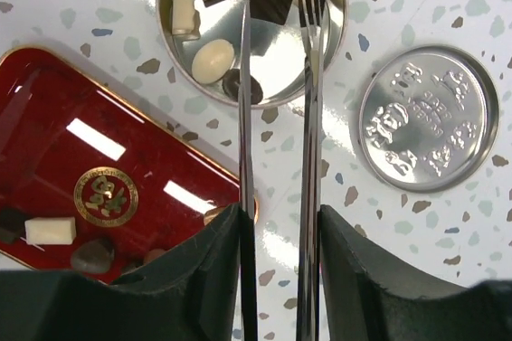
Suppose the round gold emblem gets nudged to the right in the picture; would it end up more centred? yes
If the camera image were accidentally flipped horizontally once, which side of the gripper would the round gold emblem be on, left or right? right
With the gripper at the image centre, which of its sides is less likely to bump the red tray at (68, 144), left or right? right
